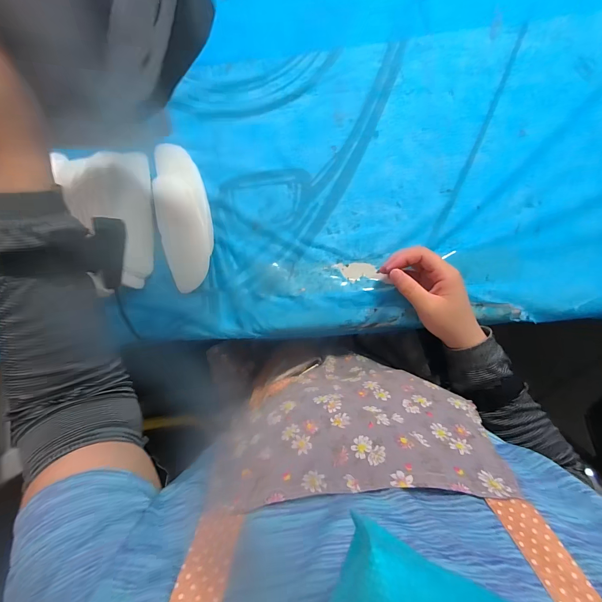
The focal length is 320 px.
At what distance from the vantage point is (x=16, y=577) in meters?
0.212

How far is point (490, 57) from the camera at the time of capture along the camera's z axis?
1.484ft

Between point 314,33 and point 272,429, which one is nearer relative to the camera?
point 272,429

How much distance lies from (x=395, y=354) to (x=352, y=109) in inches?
16.62

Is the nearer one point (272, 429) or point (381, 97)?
point (272, 429)

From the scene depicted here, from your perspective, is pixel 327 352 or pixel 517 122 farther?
pixel 327 352

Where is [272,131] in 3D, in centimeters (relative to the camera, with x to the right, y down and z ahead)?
(-4.1, -24.9, 47.2)

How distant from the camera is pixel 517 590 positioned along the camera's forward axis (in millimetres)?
181

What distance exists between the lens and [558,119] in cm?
43.7

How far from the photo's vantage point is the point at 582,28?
44.4cm

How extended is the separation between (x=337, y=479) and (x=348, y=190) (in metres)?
0.358

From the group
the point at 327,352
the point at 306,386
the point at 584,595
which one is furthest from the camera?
the point at 327,352

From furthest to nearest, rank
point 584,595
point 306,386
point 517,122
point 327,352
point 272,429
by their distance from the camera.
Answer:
point 327,352, point 517,122, point 306,386, point 272,429, point 584,595

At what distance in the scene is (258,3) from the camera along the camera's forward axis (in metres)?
0.472

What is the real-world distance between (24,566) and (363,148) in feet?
1.761

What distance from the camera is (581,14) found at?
443 millimetres

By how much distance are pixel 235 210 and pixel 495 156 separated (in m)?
0.370

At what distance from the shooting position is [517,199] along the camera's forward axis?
43.5 centimetres

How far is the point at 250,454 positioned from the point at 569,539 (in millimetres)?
235

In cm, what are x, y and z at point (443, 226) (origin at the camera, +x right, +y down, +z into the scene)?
(19.4, -10.1, 43.8)

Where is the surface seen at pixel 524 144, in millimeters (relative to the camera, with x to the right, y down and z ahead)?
(305, -214, 439)

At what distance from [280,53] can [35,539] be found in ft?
1.984

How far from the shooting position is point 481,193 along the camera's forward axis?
43.8cm
